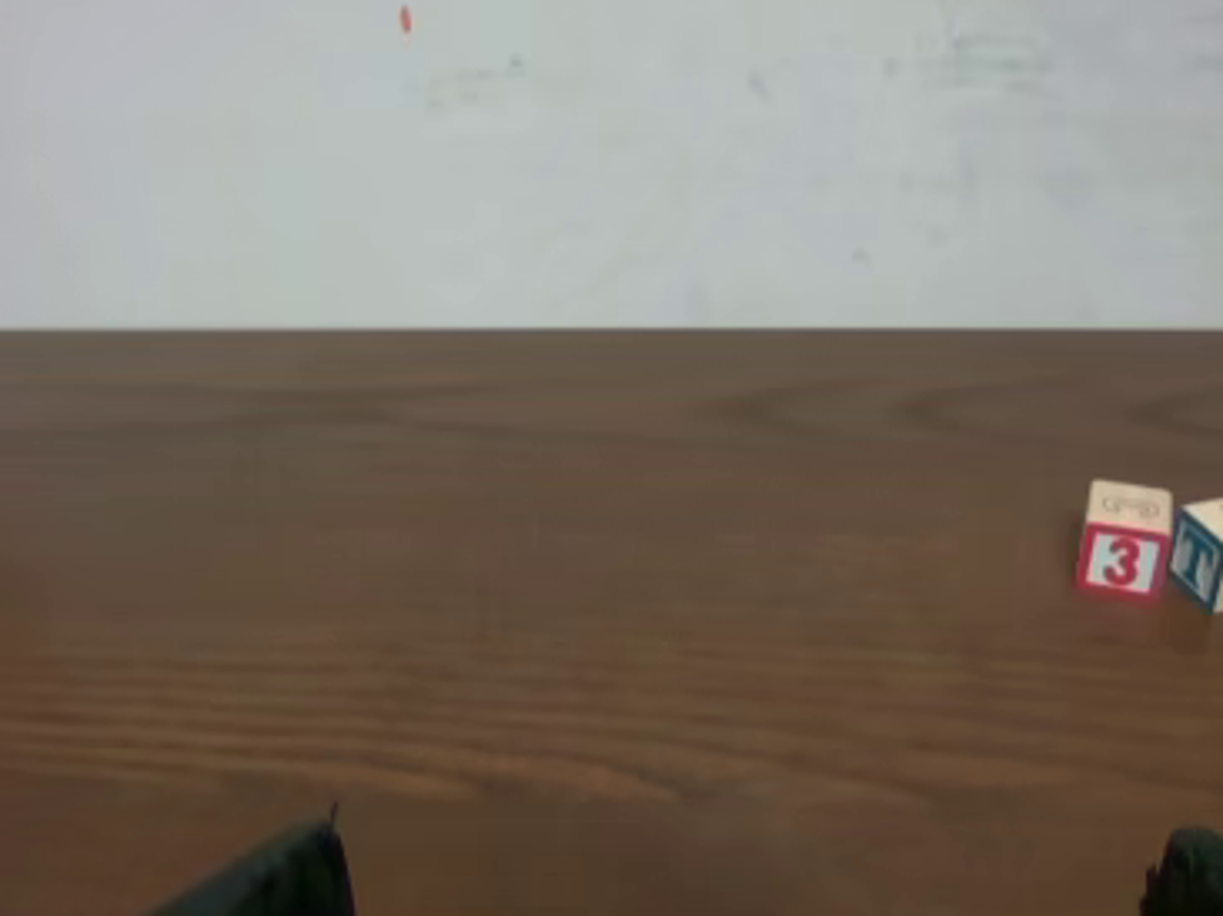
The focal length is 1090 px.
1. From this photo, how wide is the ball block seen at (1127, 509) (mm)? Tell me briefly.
The ball block seen at (1127, 509) is approximately 30 millimetres in width.
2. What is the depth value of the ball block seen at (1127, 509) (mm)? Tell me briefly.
In camera coordinates, the ball block seen at (1127, 509) has a depth of 389 millimetres.
